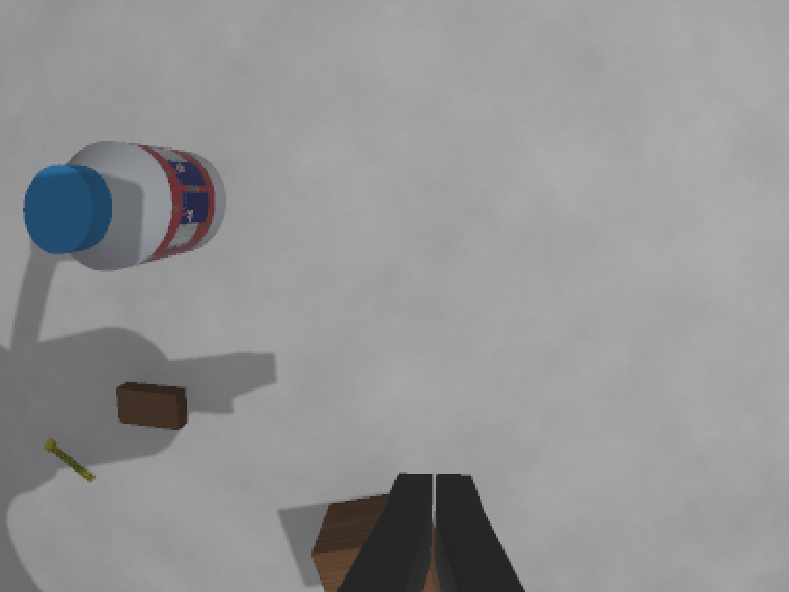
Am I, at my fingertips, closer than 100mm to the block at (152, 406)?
No.
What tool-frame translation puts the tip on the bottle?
108mm to the left, 66mm up, 70mm forward.
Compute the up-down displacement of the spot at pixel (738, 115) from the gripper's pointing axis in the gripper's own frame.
106mm up.
